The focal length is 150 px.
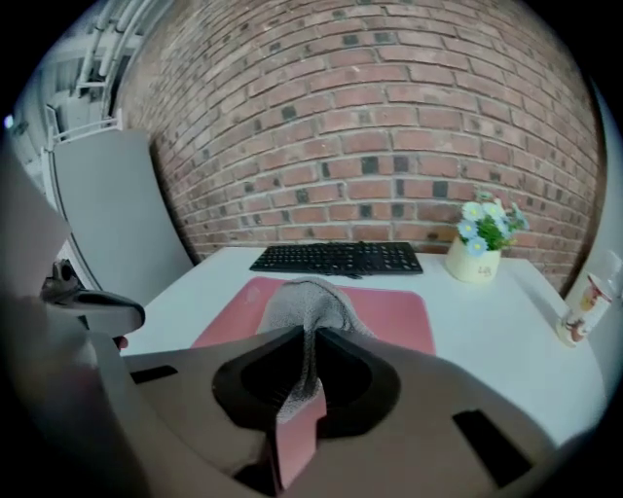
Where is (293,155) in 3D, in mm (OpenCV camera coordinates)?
(-50, -270, 359)

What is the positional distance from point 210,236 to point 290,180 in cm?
53.3

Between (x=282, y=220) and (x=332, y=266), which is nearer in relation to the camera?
(x=332, y=266)

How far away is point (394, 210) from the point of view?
35.2 cm

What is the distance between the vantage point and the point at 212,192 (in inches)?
20.02

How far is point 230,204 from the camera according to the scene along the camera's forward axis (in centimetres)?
51.4

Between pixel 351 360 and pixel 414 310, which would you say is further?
pixel 414 310

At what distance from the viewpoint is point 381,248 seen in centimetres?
35.7

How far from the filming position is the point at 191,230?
692 millimetres

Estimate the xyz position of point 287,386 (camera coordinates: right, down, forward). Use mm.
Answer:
(-16, 90, 78)

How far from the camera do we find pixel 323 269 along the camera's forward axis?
1.107ft

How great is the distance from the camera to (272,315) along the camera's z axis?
121 millimetres

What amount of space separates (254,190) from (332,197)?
26.2cm

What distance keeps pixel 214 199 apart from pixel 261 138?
1.081 ft

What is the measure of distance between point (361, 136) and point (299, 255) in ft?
1.136

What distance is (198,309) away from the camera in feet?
0.979

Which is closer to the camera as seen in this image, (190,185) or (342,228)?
(342,228)

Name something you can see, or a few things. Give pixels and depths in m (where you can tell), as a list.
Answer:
- grey cloth (305, 301): 0.113 m
- bench (491, 337)
